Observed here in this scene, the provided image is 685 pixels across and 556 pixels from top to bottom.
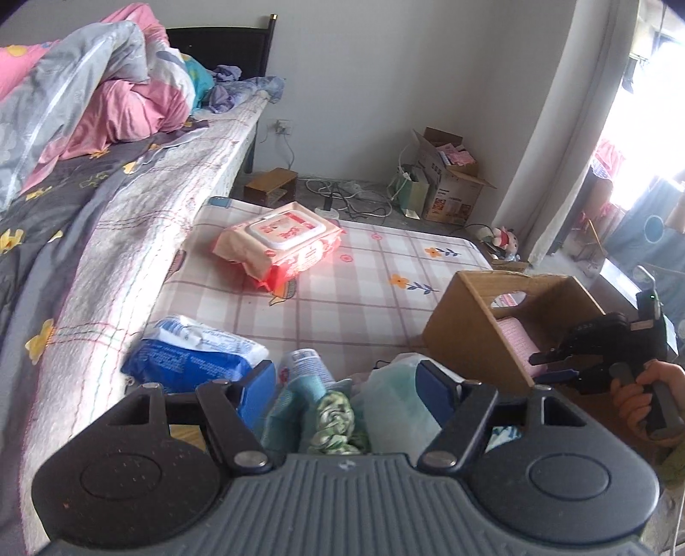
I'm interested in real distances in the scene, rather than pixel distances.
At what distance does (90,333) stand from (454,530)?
0.335 meters

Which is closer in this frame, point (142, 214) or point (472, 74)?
point (142, 214)

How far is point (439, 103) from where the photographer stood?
1.652 metres

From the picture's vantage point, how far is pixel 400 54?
1.429 meters

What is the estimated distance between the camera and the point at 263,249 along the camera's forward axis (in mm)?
416

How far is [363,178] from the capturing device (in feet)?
6.403

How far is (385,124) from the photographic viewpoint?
1.727 metres

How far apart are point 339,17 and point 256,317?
1736 mm

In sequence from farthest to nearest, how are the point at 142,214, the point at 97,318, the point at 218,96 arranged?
1. the point at 218,96
2. the point at 142,214
3. the point at 97,318

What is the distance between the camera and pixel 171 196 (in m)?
0.468

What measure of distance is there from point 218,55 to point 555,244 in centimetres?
237.0

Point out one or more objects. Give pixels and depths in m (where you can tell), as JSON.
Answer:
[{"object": "blue-and-white pack", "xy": [193, 355], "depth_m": 0.276}, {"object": "pink duvet", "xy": [129, 107], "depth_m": 0.610}, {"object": "cardboard box", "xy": [467, 317], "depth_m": 0.344}, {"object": "checked mattress", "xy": [355, 300], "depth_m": 0.465}, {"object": "clear bag", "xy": [394, 394]}, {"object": "teal pack", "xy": [300, 377]}]

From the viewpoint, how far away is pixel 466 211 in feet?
5.847

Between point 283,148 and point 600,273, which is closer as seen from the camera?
point 600,273

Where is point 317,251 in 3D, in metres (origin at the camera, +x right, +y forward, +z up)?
(-0.043, 0.478, 0.060)

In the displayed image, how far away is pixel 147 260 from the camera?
1.131ft

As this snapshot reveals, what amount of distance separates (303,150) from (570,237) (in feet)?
7.007

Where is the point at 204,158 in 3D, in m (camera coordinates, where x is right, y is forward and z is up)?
(-0.321, 0.631, 0.303)
